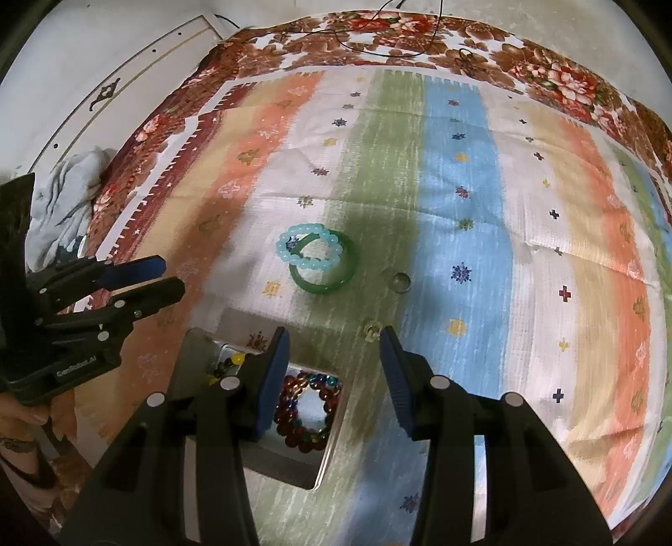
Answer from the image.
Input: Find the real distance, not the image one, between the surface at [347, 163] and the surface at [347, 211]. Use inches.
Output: around 3 inches
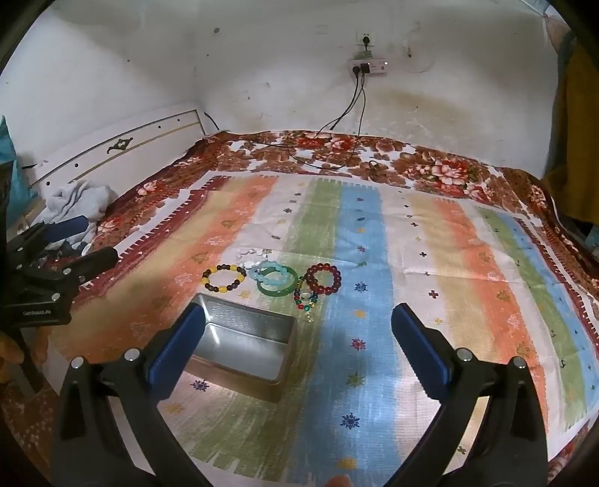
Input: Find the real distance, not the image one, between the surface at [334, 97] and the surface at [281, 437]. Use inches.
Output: around 48 inches
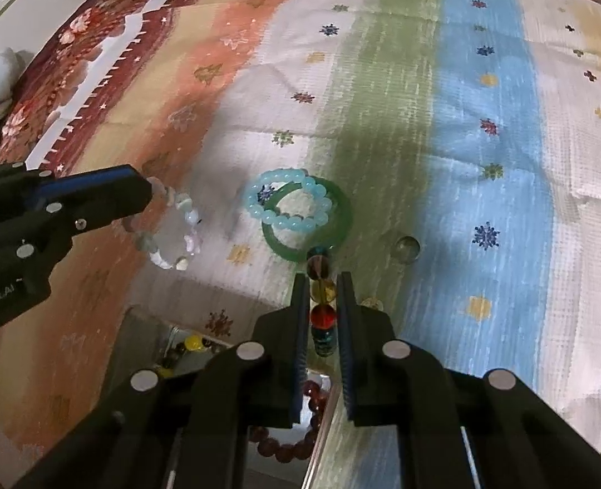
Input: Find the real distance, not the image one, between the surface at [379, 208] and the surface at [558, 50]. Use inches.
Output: around 13 inches
